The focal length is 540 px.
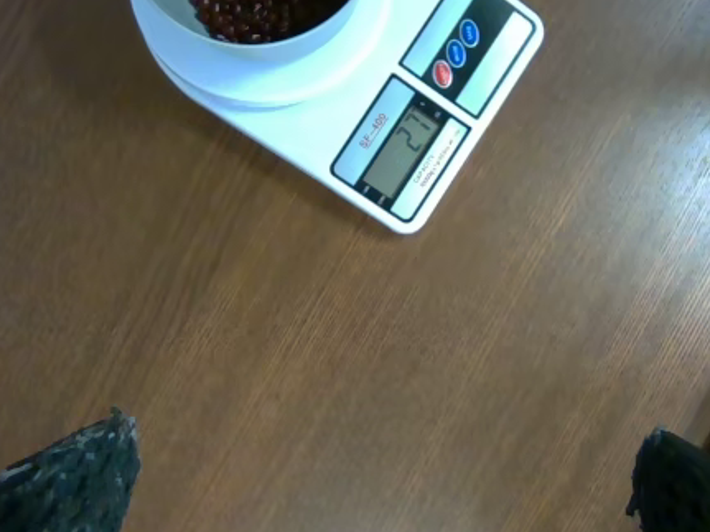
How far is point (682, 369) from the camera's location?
309 millimetres

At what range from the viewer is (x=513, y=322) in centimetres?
31.6

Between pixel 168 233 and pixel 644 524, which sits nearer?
pixel 644 524

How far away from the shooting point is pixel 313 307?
0.32m

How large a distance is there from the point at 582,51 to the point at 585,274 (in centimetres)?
13.8

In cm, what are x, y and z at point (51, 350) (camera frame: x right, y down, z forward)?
(-18.0, 5.0, 33.1)

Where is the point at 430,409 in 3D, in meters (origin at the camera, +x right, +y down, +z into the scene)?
(0.046, 0.085, 0.317)

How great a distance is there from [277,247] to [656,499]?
26.1 centimetres

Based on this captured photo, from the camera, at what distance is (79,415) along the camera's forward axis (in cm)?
32.8

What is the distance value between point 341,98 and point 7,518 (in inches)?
10.63

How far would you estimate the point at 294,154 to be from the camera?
0.30 metres

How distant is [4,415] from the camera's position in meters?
0.33

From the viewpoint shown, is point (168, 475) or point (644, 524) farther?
point (168, 475)

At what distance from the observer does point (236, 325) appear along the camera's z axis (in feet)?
1.07

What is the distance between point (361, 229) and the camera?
1.062ft

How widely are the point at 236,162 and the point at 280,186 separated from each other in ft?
0.10

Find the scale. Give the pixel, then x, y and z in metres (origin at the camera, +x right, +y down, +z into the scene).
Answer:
(411,135), at (0.033, -0.075, 0.306)
